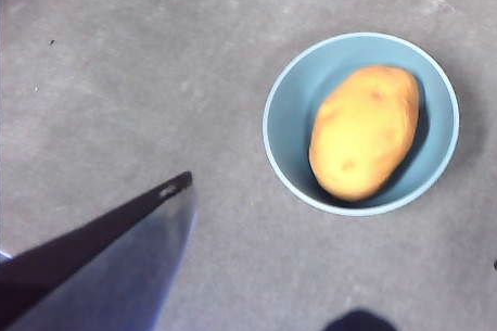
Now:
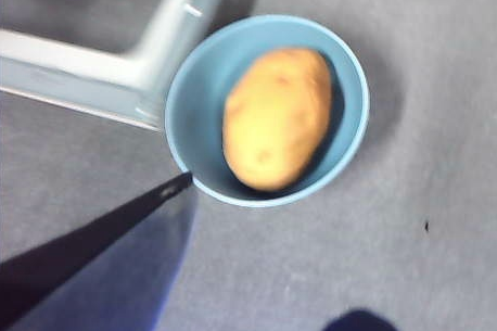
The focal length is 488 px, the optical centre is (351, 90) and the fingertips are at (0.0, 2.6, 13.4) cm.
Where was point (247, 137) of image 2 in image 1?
[335, 145]
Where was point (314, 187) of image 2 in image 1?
[391, 205]
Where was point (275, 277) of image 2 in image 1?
[338, 285]
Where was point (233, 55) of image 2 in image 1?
[329, 65]
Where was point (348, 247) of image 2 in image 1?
[414, 270]
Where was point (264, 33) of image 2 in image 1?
[360, 47]
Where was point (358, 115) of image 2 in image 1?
[445, 141]
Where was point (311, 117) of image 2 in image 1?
[399, 136]
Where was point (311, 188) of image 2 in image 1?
[388, 205]
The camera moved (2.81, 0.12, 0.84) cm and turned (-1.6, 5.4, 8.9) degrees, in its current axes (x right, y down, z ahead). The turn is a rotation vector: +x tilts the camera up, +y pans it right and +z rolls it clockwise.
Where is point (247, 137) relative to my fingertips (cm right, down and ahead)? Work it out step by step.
Same point in image 1: (335, 145)
Lens distortion: small
With the camera's turn undone = (335, 145) rotated by (1.6, -5.4, -8.9) degrees = (297, 137)
Disparity in x = 297 - 247 = 50 px
Pixels from centre = 297 - 351 = -54 px
Depth = (focal length * move right - pixels from centre * move ahead) / disparity = (488 * 2.81 - (-54) * 0.84) / 50 = (1371.28 - (-45.36)) / 50 = 1416.64 / 50 = 28.3 cm
Right of the camera = (x - centre x) * depth / focal length = (247 - 351) * 28.3 / 488 = -6.0 cm
Down from the camera = (y - centre y) * depth / focal length = (137 - 90) * 28.3 / 488 = 2.7 cm
From the fingertips = (right, down, depth) - fingertips = (-6.0, 2.7, 28.3) - (0.0, 2.6, 13.4) = (-6.0, 0.1, 14.9) cm
Between the fingers? no
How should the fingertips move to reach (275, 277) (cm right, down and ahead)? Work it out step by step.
Same point in image 1: (338, 285)
Lens distortion: small
With the camera's turn undone = (338, 285) rotated by (1.6, -5.4, -8.9) degrees = (321, 273)
Disparity in x = 321 - 275 = 46 px
Pixels from centre = 321 - 351 = -30 px
Depth = (focal length * move right - pixels from centre * move ahead) / disparity = (488 * 2.81 - (-30) * 0.84) / 46 = (1371.28 - (-25.2)) / 46 = 1396.48 / 46 = 30.4 cm
Right of the camera = (x - centre x) * depth / focal length = (275 - 351) * 30.4 / 488 = -4.7 cm
Down from the camera = (y - centre y) * depth / focal length = (277 - 90) * 30.4 / 488 = 11.6 cm
From the fingertips = (right, down, depth) - fingertips = (-4.7, 11.6, 30.4) - (0.0, 2.6, 13.4) = (-4.7, 9.0, 17.0) cm
Between the fingers? no
